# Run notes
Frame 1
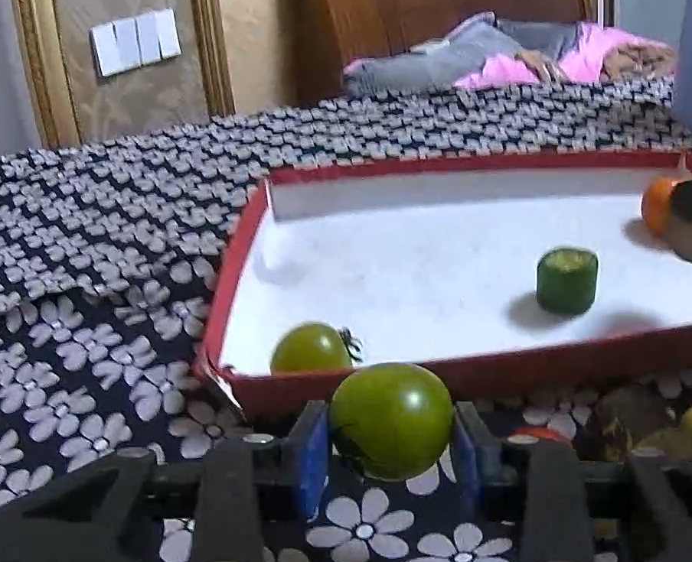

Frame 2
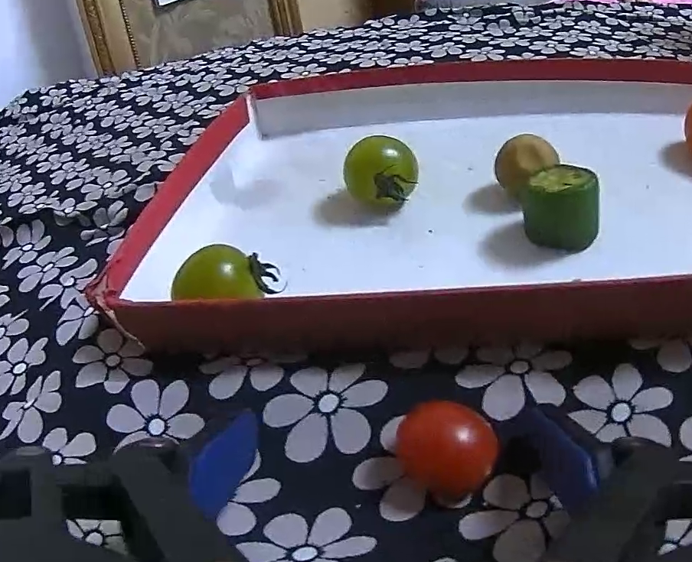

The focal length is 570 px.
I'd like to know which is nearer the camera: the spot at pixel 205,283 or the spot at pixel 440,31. The spot at pixel 205,283, I think.
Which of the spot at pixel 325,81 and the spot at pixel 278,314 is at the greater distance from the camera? The farther one is the spot at pixel 325,81.
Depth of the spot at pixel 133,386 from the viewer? 0.198 m.
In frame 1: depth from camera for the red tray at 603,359 The camera is 0.222 m from the red tray at 603,359.
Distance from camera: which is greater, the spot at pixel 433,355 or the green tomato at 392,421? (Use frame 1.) The spot at pixel 433,355 is further.
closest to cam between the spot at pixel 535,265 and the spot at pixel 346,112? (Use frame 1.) The spot at pixel 535,265 is nearer.
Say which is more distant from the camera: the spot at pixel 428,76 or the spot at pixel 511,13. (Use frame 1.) The spot at pixel 511,13, I'd say.
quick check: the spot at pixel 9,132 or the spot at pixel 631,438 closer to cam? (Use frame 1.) That would be the spot at pixel 631,438.
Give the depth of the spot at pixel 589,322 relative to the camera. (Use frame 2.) Its depth is about 0.167 m.
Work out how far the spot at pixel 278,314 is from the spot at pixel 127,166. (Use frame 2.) Roughly 0.253 m in a straight line.
